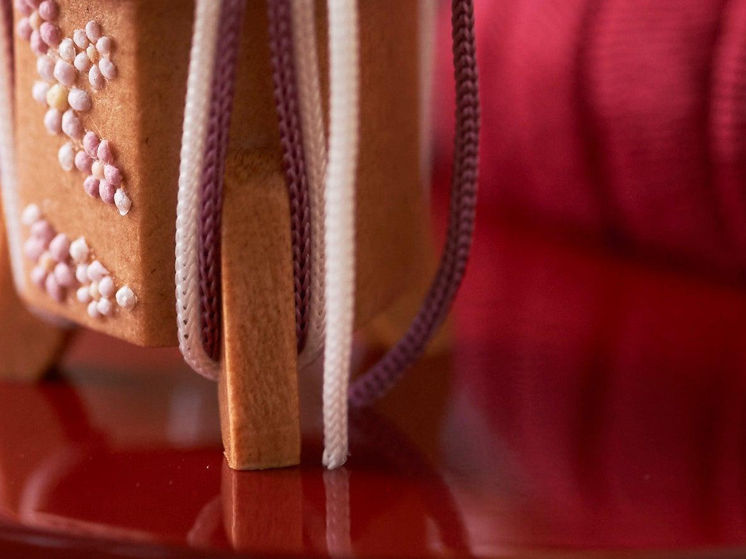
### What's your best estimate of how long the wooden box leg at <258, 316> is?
2.4 centimeters.

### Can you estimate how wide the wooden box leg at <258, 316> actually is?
0.5 centimeters.

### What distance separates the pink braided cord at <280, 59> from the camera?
16.9 centimeters.

